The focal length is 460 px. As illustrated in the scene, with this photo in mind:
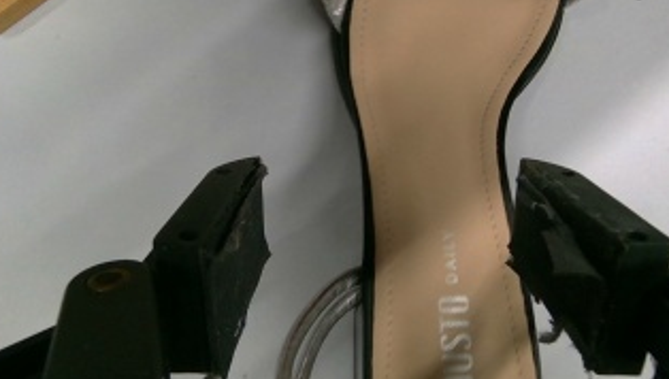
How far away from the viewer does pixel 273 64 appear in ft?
0.59

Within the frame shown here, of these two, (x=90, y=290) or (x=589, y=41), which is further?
(x=589, y=41)

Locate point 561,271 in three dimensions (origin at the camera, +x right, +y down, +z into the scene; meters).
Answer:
(0.037, 0.013, 0.075)

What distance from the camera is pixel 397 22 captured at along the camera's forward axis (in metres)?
0.16

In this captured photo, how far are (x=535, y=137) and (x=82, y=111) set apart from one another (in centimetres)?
17.8

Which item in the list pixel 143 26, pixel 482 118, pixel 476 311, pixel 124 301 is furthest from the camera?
pixel 143 26

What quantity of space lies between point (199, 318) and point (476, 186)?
10.1 centimetres

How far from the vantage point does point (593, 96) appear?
184 mm

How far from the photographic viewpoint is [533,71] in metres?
0.17

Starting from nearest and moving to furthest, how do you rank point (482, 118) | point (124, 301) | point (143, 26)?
point (124, 301), point (482, 118), point (143, 26)

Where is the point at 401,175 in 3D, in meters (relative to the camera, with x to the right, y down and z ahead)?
(0.022, -0.005, 0.148)

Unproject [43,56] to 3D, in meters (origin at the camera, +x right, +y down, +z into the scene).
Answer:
(-0.110, -0.051, 0.177)

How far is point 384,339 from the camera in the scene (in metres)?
0.13

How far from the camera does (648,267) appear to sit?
68 millimetres

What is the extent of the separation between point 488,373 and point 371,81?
0.10 m

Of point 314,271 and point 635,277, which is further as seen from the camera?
point 314,271

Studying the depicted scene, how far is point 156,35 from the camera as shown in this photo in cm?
17.9

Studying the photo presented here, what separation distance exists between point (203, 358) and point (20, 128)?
0.15m

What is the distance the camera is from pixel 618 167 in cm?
18.5

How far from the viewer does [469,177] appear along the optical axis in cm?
14.8

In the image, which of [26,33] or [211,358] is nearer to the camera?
[211,358]

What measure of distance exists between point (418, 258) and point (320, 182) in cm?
5.7

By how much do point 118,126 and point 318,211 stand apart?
8.3 cm
